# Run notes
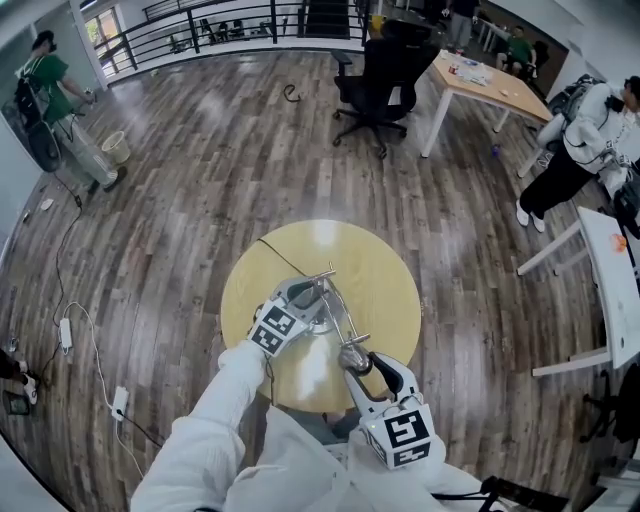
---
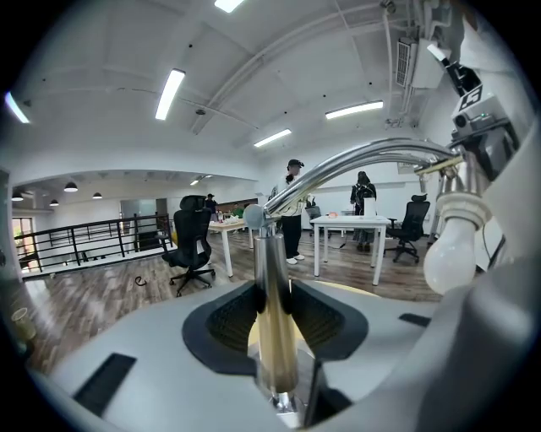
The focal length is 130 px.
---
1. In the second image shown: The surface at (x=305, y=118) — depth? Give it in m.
2.96
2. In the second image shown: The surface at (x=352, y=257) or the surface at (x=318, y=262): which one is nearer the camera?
surface at (x=318, y=262)
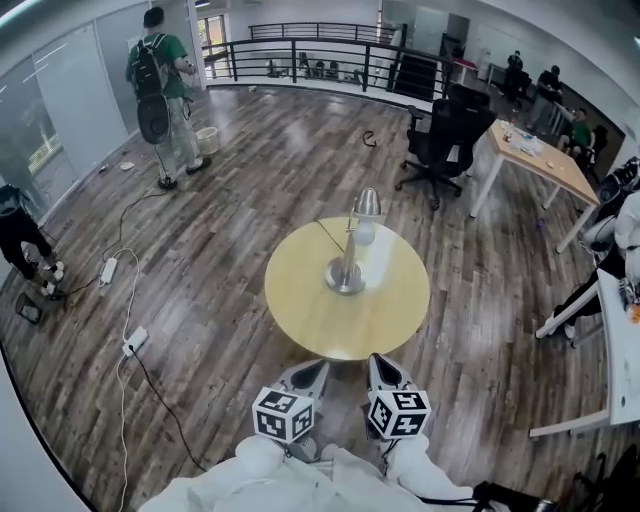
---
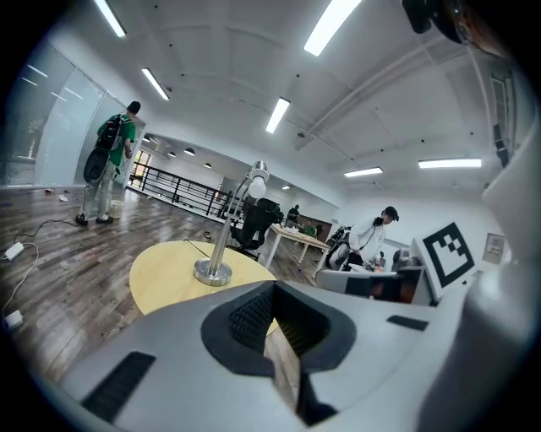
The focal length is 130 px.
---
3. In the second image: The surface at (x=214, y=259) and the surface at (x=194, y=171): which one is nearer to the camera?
surface at (x=214, y=259)
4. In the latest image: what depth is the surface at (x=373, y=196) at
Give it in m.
3.80
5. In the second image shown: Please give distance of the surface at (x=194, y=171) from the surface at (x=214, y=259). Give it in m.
2.60
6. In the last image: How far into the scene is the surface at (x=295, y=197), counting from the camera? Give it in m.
6.02
